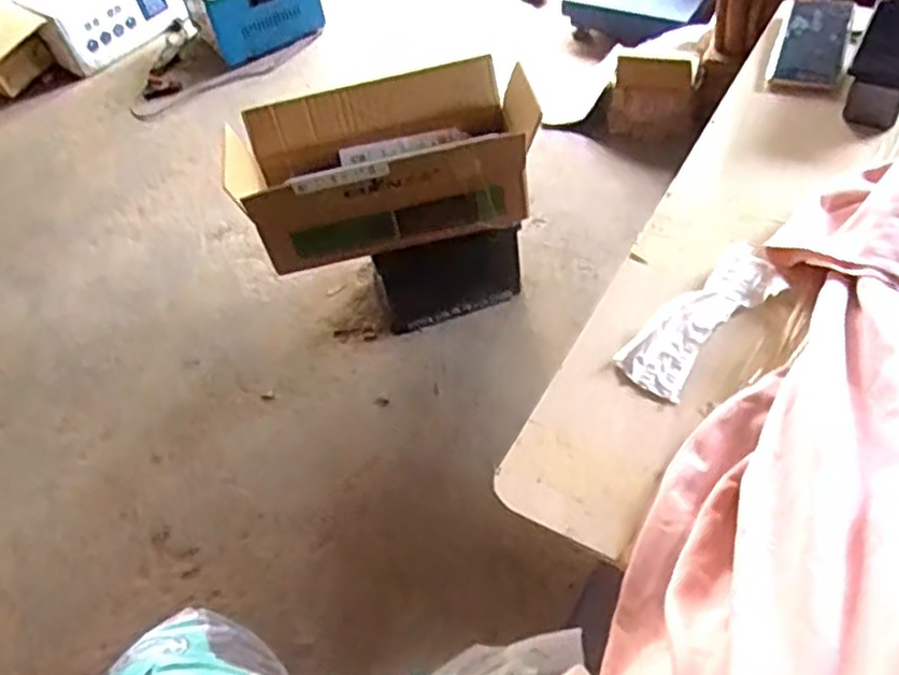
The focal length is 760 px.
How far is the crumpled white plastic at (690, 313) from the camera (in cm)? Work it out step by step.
Edge pixels: (764, 254), (636, 387)
Real size ≈ 15.7 cm
Apparent size = sqrt((764 - 636)^2 + (387 - 254)^2) = 185 px
Distance from the camera = focal length * real size / apparent size = 760 * 15.7 / 185 = 64.5 cm
